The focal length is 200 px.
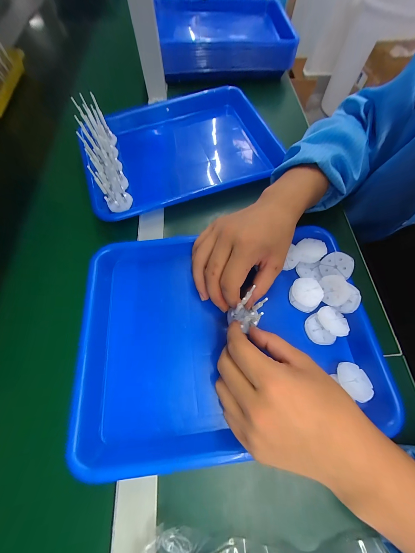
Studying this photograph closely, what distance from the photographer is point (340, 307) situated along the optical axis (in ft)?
0.79

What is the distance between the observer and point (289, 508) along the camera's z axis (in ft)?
0.65

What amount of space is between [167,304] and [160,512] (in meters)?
0.21

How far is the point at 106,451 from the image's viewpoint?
0.19 metres

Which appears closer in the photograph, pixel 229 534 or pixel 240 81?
pixel 229 534

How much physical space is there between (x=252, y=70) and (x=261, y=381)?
626 millimetres

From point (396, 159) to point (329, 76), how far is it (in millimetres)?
2215

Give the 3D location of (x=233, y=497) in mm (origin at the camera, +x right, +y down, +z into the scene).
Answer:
(26, 226, 200)

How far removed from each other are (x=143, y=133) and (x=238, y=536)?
0.59 m

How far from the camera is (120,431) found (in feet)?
0.66

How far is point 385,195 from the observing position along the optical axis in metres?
0.26

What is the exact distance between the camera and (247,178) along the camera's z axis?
0.32 meters

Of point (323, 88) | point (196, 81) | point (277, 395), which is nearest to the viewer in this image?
point (277, 395)

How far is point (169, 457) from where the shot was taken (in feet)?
0.60

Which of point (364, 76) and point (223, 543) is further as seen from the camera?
point (364, 76)

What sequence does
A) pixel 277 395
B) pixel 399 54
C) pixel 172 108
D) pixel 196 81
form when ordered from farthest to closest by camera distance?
pixel 399 54, pixel 196 81, pixel 172 108, pixel 277 395

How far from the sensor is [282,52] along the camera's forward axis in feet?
1.36

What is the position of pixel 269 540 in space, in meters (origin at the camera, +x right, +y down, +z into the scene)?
(0.056, 0.239, 0.176)

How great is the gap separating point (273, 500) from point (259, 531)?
2.9 centimetres

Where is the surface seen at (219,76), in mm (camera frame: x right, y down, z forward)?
(27, -467, 457)

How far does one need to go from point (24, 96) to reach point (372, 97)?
74.7 centimetres

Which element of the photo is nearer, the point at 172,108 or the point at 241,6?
the point at 172,108

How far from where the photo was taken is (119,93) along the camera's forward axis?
3.669 ft
